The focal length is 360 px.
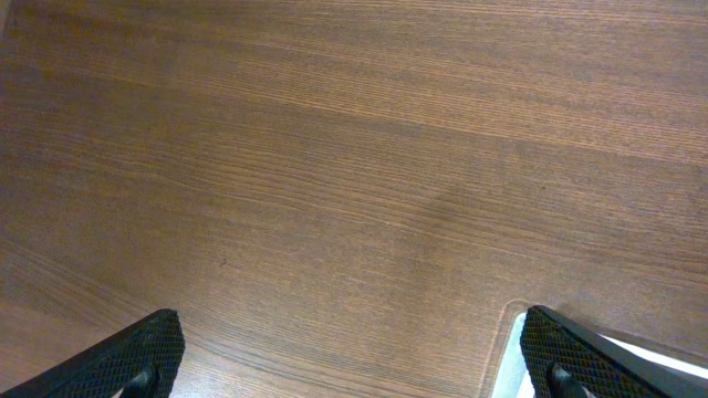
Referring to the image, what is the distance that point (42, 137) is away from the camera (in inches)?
16.80

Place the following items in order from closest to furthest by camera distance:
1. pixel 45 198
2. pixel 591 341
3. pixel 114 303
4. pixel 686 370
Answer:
pixel 591 341, pixel 686 370, pixel 114 303, pixel 45 198

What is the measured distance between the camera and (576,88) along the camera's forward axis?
0.33 metres

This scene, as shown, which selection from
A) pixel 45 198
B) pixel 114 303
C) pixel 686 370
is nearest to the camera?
pixel 686 370

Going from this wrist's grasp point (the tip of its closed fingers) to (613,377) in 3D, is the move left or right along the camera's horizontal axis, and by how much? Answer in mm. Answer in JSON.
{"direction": "right", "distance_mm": 47}

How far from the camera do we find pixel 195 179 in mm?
386

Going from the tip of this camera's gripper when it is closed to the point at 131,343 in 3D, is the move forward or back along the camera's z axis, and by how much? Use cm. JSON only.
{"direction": "back", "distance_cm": 2.1}

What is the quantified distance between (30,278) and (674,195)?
2.181 feet

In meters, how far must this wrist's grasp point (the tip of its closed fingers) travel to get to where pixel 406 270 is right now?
0.25

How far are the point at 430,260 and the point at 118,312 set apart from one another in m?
0.34

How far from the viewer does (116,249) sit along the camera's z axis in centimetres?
39.4

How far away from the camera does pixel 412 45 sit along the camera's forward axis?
0.36 meters

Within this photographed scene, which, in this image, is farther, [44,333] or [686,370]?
[44,333]

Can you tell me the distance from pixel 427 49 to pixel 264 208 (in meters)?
0.23

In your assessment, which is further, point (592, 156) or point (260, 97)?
point (260, 97)

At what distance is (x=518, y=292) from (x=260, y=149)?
0.937 ft

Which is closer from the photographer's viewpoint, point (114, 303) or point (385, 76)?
point (385, 76)

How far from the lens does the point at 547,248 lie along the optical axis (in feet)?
1.05

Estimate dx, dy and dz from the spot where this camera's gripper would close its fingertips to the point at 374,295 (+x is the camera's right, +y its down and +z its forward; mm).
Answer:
(20, 57, 246)

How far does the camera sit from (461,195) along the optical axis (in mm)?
337

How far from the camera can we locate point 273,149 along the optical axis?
0.37 metres

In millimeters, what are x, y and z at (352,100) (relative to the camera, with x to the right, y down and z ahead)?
(-3, -102, 364)

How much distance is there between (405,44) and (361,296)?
0.25m

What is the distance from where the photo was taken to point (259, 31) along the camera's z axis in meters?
0.39

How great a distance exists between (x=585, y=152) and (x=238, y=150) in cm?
33.7

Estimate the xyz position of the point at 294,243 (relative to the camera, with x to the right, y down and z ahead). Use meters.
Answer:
(-0.060, 0.043, 0.360)

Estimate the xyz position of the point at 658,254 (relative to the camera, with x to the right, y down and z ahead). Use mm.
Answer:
(261, 47, 305)
